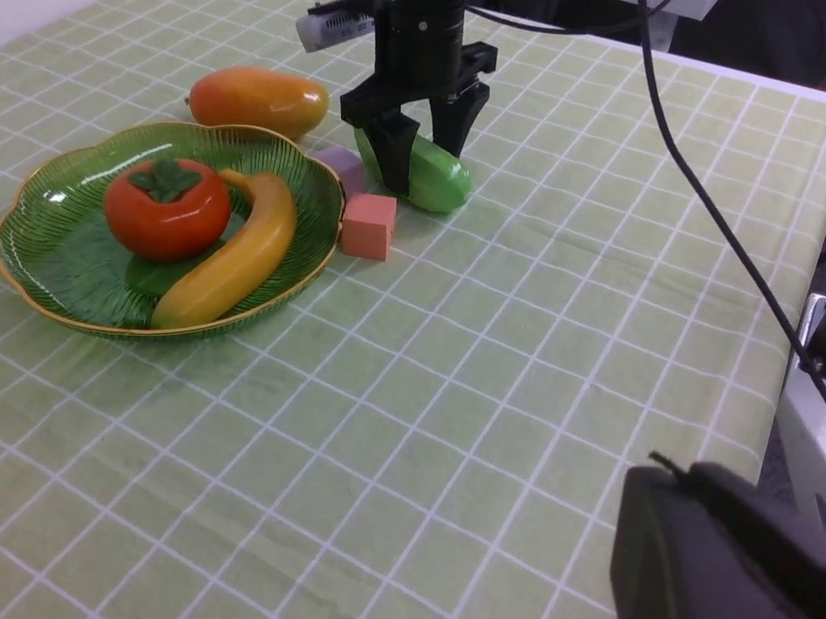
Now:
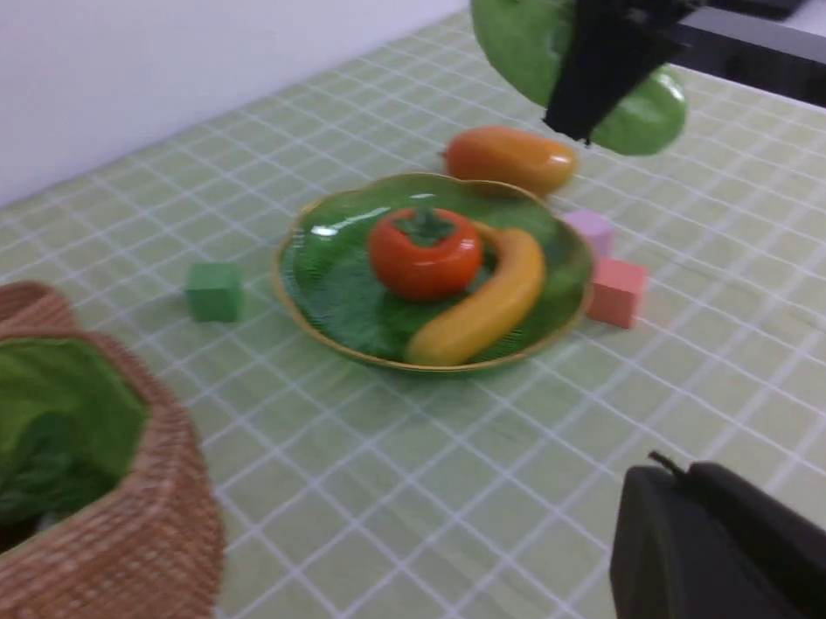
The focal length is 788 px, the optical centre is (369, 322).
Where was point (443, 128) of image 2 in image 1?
[191, 72]
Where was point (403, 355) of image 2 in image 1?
[151, 321]
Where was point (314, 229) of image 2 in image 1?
[45, 195]
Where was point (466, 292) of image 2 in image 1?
[219, 244]
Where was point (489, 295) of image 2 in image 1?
[241, 245]
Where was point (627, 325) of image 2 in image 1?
[381, 257]
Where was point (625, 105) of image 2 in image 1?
moved
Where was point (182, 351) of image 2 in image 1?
out of view
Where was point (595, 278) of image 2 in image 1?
[349, 214]
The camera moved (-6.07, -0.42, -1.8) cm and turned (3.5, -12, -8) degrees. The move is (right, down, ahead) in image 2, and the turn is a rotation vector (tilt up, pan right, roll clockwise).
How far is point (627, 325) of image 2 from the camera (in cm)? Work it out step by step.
In image 1: (381, 257)
Lens distortion: small
With the camera's turn undone = (381, 257) rotated by (-3.5, 12, 8) degrees = (554, 318)
Parallax in x = 554 − 627 = -73 px
Pixels from centre = 554 − 369 = 185 px
Depth = (focal length × move right − pixels from centre × move ahead) ÷ parallax = (788 × (-6.07) − 185 × (-1.8)) ÷ (-73) = (-4783.16 − (-333)) ÷ (-73) = -4450.16 ÷ (-73) = 61.0 cm
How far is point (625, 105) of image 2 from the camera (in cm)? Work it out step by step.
In image 1: it moved, so can't triangulate
Depth ≈ 36.8 cm
